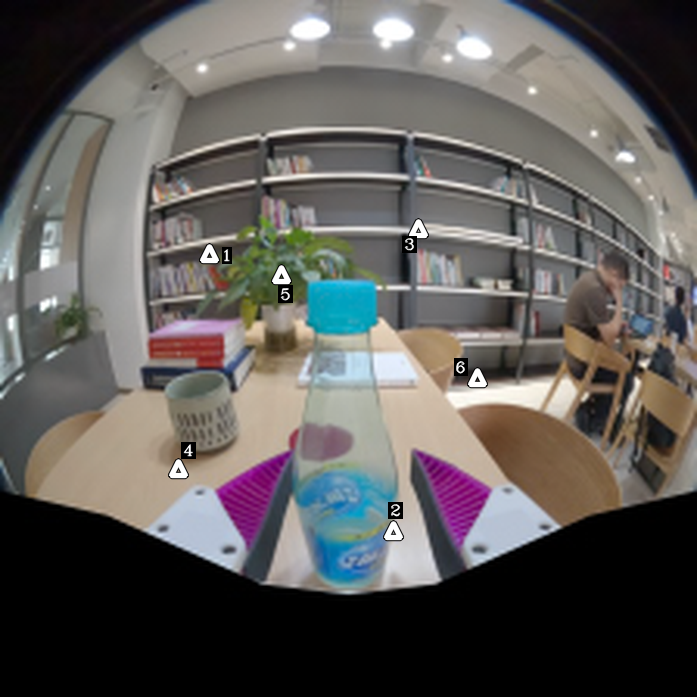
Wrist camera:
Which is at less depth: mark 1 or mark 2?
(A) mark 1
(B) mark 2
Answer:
B
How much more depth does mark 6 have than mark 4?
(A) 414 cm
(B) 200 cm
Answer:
B
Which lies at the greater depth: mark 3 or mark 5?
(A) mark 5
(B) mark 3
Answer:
B
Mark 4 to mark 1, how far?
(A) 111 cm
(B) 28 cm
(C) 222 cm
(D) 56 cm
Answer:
C
